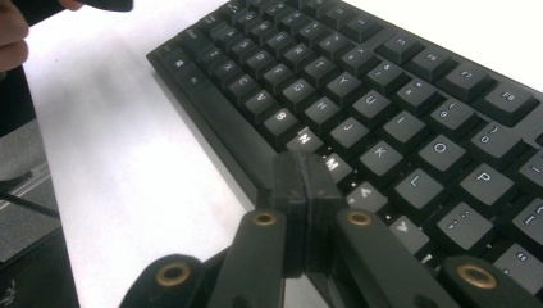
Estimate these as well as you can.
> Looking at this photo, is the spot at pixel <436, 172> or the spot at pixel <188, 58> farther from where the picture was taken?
The spot at pixel <188, 58> is the more distant one.
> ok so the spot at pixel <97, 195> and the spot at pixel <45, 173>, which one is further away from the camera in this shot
I think the spot at pixel <45, 173>.
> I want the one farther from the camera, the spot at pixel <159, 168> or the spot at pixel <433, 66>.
It would be the spot at pixel <159, 168>.
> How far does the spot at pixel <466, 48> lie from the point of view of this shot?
The spot at pixel <466, 48> sits about 16.9 cm away.
